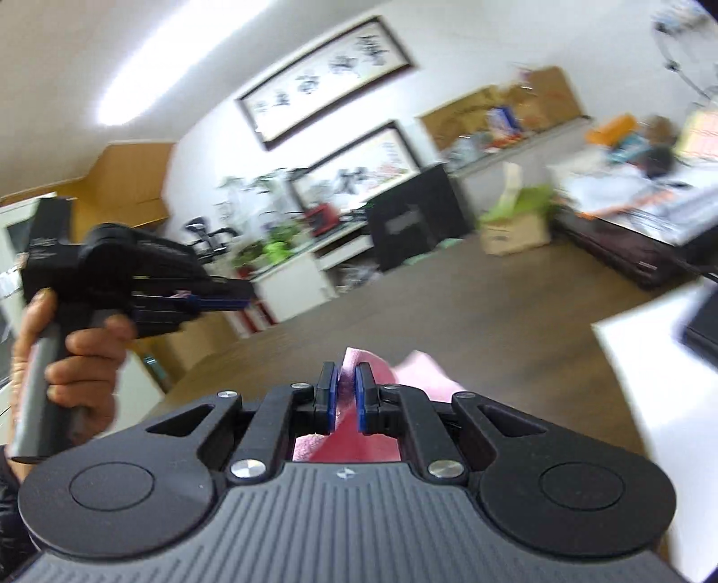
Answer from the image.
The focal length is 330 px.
point (216, 440) range from camera ... 7 centimeters
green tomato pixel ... green tomato not visible
pixel of the counter ... (449, 323)
